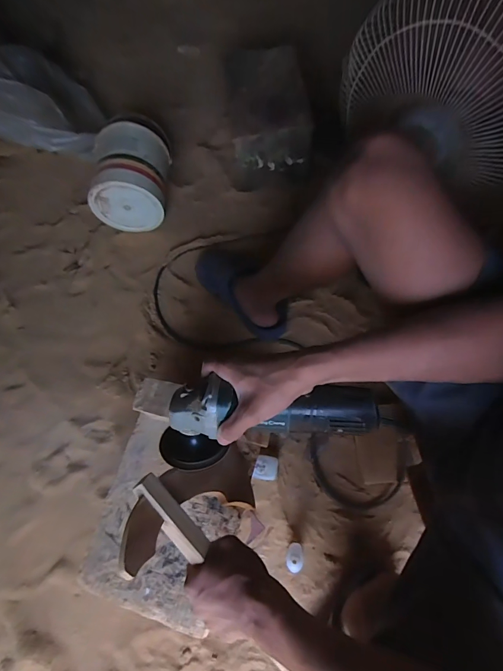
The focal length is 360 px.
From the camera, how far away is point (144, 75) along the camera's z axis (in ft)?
3.98

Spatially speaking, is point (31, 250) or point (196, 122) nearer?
point (31, 250)

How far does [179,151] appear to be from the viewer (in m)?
1.04

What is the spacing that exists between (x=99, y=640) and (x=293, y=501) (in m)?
0.41

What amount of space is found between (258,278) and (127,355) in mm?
366

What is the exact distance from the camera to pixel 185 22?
1.41m

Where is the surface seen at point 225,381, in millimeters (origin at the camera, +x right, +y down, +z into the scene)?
(-31, 55, 427)

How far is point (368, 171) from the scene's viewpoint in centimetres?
37.5

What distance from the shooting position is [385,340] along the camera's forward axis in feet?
1.21

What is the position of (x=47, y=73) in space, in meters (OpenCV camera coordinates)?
(-0.545, -0.697, 1.014)

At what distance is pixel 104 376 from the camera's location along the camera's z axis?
2.656 feet

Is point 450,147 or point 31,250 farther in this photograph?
point 31,250

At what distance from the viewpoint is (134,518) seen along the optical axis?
1.268 ft

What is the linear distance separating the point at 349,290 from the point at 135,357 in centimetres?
51.2

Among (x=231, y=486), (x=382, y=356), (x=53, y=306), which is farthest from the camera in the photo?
(x=53, y=306)

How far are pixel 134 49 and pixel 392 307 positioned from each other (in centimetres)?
127.3

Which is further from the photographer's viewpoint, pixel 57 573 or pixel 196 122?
pixel 196 122

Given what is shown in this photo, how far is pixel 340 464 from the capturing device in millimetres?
686

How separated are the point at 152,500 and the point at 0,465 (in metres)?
0.53

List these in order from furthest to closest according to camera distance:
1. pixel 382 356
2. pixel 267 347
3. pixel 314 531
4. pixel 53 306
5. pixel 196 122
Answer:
pixel 196 122, pixel 53 306, pixel 267 347, pixel 314 531, pixel 382 356

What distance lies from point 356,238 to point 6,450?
79.5 cm

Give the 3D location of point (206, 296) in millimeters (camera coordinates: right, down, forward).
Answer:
(-110, -94, 884)

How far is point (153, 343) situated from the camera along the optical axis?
2.751 feet
